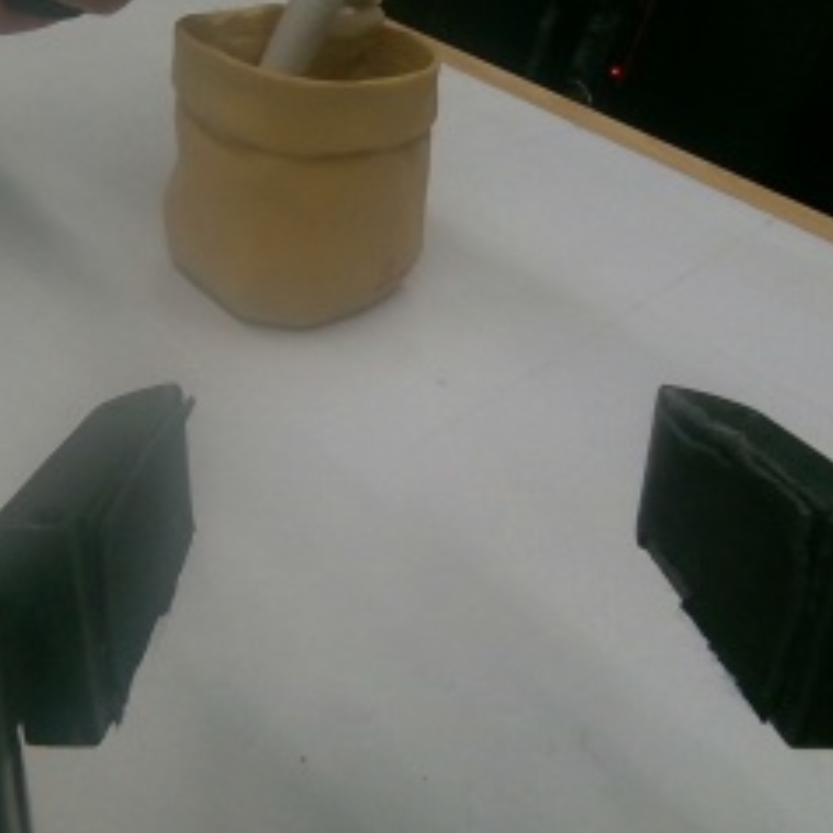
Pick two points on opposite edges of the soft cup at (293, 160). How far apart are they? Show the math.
True span ≈ 7.4 cm
Edge pixels: (178, 155), (430, 168)
Span in pixels = √((430 - 178)² + (168 - 155)²) = 252 px
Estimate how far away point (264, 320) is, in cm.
23.5
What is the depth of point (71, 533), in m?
0.07
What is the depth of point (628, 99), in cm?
188.1
